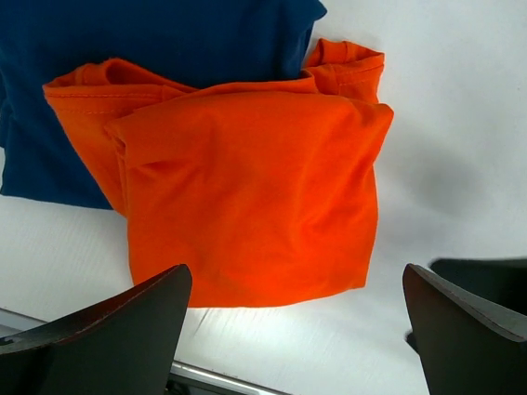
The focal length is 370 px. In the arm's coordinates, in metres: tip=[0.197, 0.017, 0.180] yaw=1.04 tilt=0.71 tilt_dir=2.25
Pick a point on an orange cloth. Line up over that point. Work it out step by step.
Orange cloth: pixel (243, 181)
Spot straight below the gripper: (254, 222)
Offset right in the picture: about -0.008 m
Offset up in the picture: about 0.027 m
Picture right, in the arm's axes = (cos(yaw), sin(yaw)) = (cos(1.04), sin(1.04)) = (0.506, 0.862)
Picture up, in the arm's axes = (-sin(yaw), cos(yaw)) = (-0.862, 0.506)
Move = offset right * picture right + offset up * picture up = -0.008 * (0.506, 0.862) + 0.027 * (-0.862, 0.506) = (-0.027, 0.007) m
New position = tip + move = (0.197, 0.017) + (-0.027, 0.007) = (0.170, 0.024) m
Distance to move = sqrt((-0.027)^2 + 0.007^2) = 0.028 m
Lined up before the move (within 0.02 m)? 0.028 >= 0.02, so no
